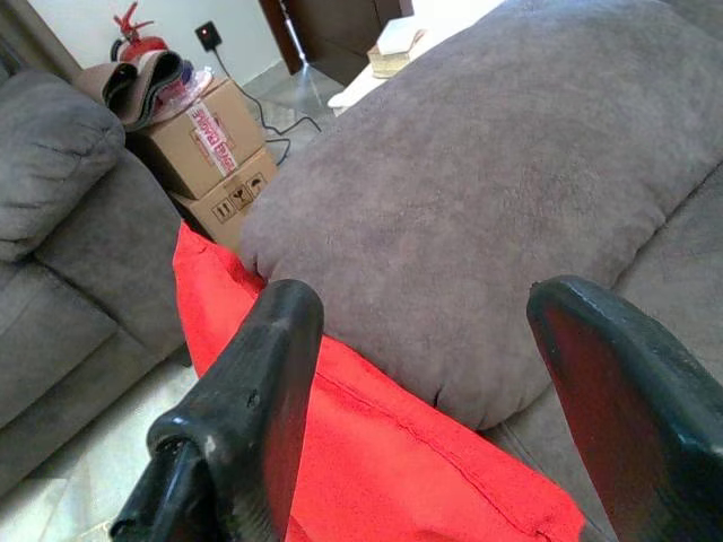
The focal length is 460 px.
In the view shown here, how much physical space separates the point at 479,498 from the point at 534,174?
0.21 m

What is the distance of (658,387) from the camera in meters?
0.06

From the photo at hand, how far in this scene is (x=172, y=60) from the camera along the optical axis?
0.86 meters

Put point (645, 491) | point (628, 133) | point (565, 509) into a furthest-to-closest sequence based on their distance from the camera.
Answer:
point (628, 133)
point (565, 509)
point (645, 491)

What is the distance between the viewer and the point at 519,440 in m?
0.33

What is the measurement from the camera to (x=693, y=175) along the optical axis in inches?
15.14

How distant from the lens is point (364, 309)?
0.976ft

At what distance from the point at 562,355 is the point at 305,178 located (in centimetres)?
28.9

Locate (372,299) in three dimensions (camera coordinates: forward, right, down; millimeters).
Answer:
(296, 8, 22)

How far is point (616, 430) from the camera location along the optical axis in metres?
0.07

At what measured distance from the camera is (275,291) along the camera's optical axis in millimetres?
92

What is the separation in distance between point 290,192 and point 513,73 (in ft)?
0.66

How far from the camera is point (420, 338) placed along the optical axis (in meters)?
0.29

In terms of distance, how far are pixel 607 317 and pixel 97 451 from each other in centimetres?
113.5

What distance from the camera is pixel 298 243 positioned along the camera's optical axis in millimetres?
328

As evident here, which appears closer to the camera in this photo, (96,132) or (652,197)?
(652,197)

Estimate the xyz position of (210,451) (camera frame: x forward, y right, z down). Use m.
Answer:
(0.055, -0.018, 0.022)

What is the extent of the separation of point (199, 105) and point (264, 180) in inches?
9.08

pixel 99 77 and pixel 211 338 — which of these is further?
pixel 99 77

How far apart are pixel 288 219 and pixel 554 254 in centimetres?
18.9

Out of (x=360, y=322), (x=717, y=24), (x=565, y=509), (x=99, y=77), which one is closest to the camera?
(x=565, y=509)

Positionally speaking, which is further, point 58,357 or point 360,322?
point 58,357

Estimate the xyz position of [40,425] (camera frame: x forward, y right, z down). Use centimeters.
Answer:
(84.7, -59.4, 29.6)
